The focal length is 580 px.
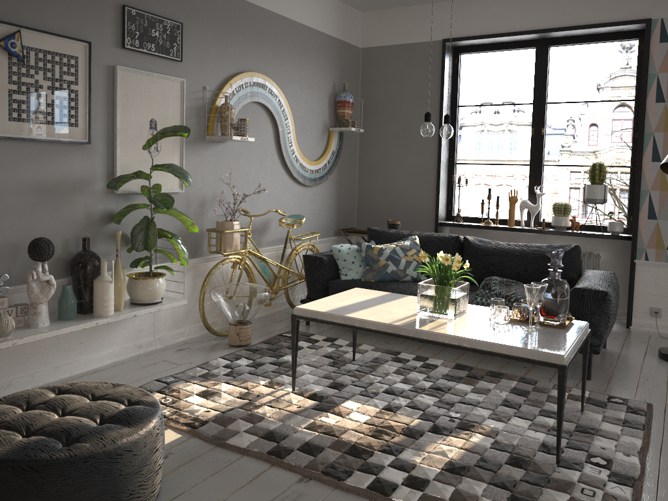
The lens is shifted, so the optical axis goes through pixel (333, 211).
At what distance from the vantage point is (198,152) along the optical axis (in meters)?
4.29

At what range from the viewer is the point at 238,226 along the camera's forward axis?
4331 millimetres

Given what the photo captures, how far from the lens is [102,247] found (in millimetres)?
3631

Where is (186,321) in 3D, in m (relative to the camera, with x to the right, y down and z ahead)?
(-1.09, 0.82, 4.29)

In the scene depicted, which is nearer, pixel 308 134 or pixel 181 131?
pixel 181 131

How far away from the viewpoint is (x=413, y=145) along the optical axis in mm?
5994

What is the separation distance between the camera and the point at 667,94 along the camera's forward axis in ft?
15.7

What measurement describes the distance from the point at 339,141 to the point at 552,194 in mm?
31645

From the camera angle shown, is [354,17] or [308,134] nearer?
[308,134]

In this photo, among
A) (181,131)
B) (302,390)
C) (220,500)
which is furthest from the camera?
(181,131)

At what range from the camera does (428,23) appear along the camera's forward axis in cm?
585

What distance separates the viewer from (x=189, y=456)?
2.54m

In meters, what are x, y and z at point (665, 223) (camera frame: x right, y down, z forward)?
(2.78, 0.10, 4.84)

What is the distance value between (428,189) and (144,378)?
11.4ft

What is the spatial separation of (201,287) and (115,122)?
1.28 meters

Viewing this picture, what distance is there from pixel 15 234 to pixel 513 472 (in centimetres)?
278

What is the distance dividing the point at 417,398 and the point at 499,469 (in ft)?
2.58

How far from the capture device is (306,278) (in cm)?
475

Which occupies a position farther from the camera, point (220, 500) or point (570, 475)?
point (570, 475)

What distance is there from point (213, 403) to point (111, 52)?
2210 millimetres

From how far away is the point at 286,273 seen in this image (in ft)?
16.3

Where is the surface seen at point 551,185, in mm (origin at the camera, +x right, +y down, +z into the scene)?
(13094, -1533, 34738)

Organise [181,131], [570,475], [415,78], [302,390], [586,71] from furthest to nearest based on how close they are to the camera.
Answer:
[586,71] > [415,78] > [181,131] > [302,390] > [570,475]
